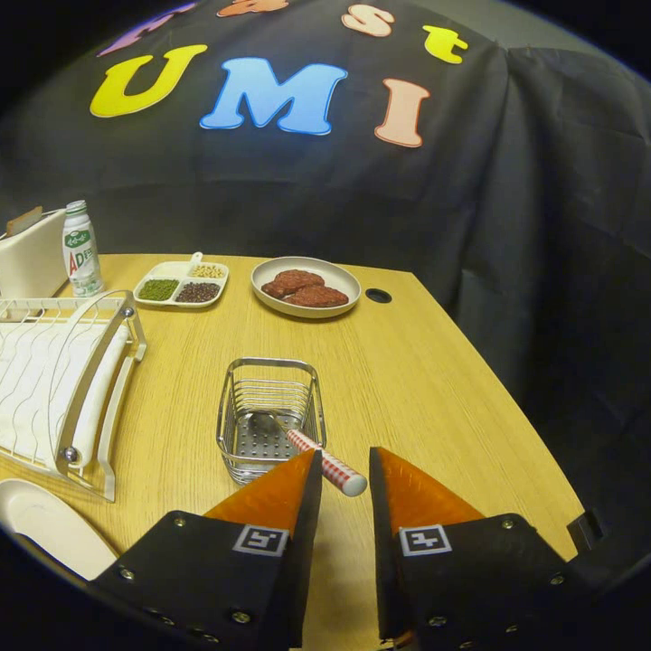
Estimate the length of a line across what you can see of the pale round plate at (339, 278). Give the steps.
Actual size ~ 19.6 cm
Edge pixels: (251, 279), (359, 295)
Apparent size = sqrt((359 - 251)**2 + (295 - 279)**2) = 109 px
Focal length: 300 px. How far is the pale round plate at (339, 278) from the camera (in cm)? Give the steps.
Distance from the camera = focal length * actual size / apparent size = 300 * 19.6 / 109 = 53.9 cm
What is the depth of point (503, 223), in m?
0.776
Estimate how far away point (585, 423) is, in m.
0.569
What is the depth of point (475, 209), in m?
0.850
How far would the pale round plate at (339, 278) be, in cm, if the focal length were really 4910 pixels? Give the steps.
Distance from the camera = focal length * actual size / apparent size = 4910 * 19.6 / 109 = 882.9 cm
